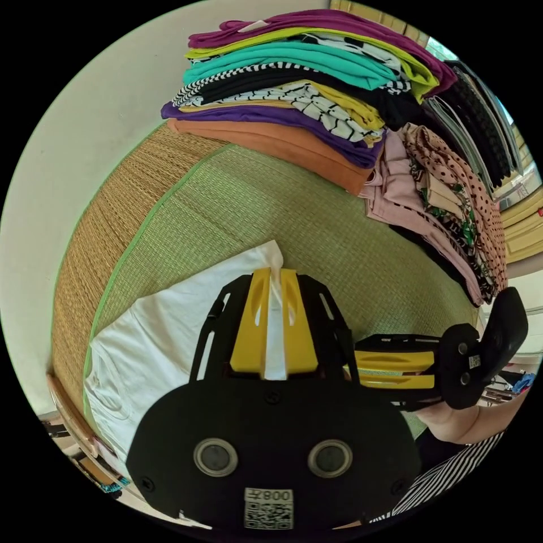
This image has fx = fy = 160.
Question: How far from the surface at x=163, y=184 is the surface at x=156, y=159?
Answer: 0.108 m.

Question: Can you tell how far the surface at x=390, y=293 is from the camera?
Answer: 0.242 m.

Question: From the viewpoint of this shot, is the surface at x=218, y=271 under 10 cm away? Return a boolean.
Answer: False

